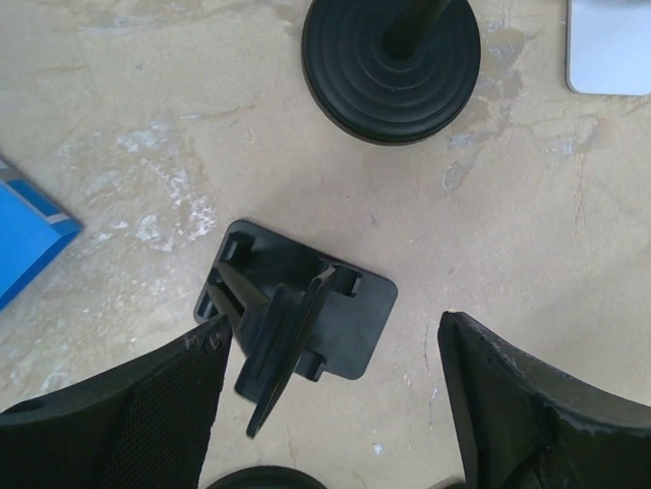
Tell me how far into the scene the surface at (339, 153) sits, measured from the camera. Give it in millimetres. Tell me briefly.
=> The surface at (339, 153) sits about 277 millimetres away.
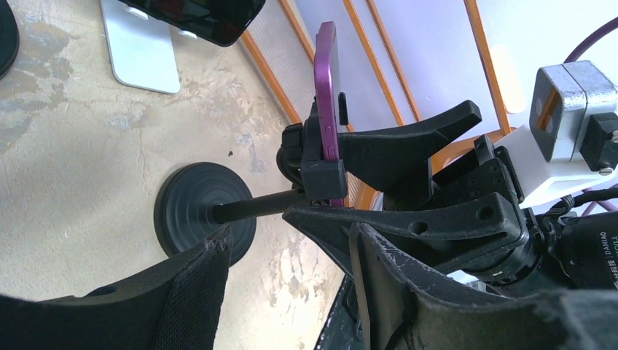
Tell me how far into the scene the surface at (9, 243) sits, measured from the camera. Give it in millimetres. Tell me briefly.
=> The surface at (9, 243) sits about 197 millimetres away.
